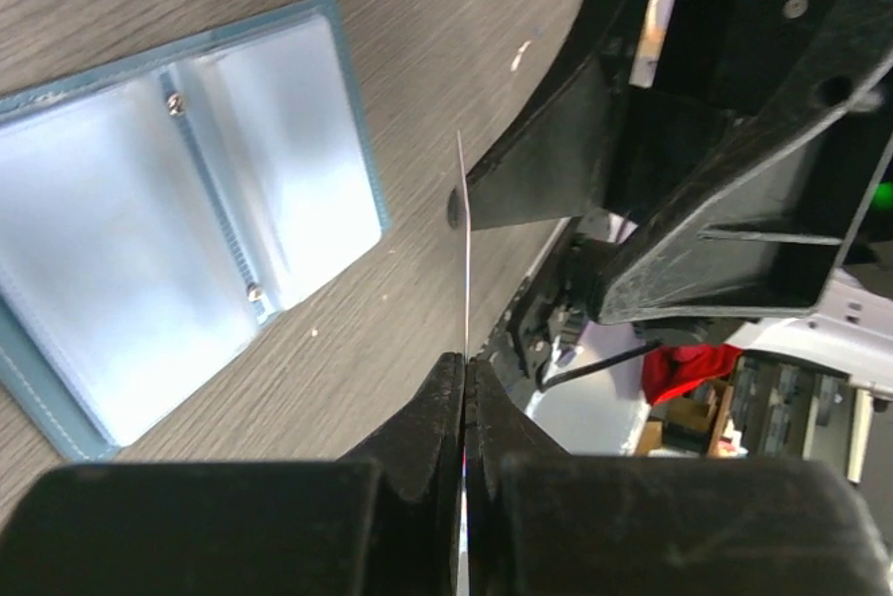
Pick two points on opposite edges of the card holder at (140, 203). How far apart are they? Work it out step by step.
Actual span ≈ 10.2 cm
Opposite edges: (98, 69), (200, 386)
Span in the image = √((200 − 98)² + (386 − 69)²) = 333 px
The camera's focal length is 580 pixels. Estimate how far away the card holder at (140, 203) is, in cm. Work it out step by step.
Distance = focal length × actual span / span in the image = 580 × 10.2 / 333 = 17.8 cm
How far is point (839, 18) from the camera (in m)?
0.144
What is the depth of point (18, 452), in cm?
16.1
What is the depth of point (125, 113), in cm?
16.2
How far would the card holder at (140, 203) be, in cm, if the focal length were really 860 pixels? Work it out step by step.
Distance = focal length × actual span / span in the image = 860 × 10.2 / 333 = 26.3 cm
